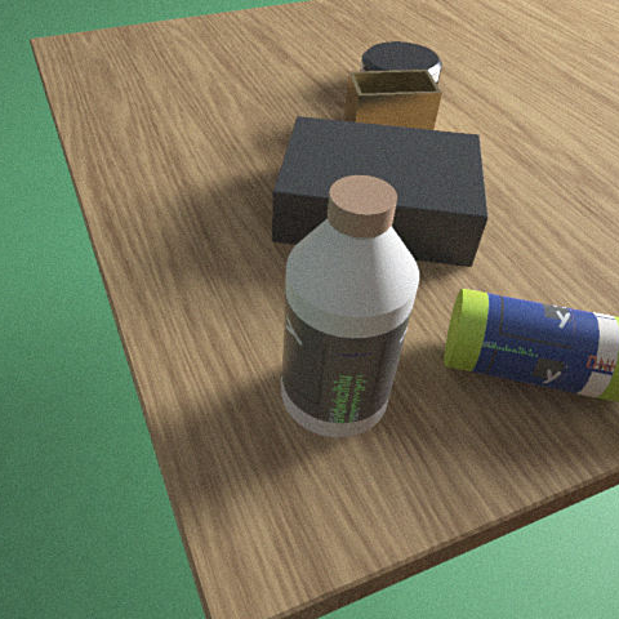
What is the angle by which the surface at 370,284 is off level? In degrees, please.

56

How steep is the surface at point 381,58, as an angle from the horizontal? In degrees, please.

0

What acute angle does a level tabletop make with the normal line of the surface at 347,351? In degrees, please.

0

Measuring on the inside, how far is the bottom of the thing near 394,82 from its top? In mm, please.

42

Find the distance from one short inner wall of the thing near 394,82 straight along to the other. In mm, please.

72

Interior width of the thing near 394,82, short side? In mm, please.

42

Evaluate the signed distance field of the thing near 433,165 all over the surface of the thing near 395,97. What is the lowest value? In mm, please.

54

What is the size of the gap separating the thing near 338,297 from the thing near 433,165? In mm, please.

102

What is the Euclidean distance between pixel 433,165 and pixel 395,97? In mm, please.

124

